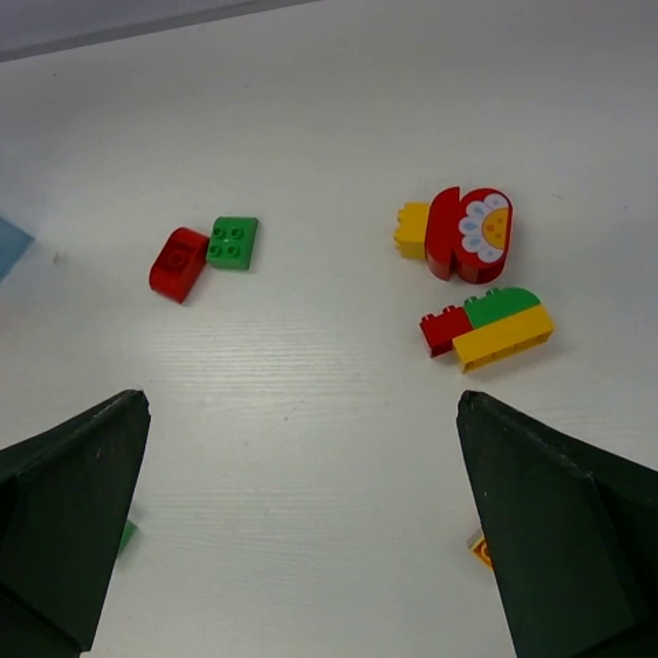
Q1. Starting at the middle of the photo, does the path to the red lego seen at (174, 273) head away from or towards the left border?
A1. Towards.

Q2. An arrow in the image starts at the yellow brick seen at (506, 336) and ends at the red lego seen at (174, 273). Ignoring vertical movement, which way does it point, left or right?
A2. Left.

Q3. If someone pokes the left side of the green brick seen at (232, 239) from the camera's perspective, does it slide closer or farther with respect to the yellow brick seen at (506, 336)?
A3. Closer.

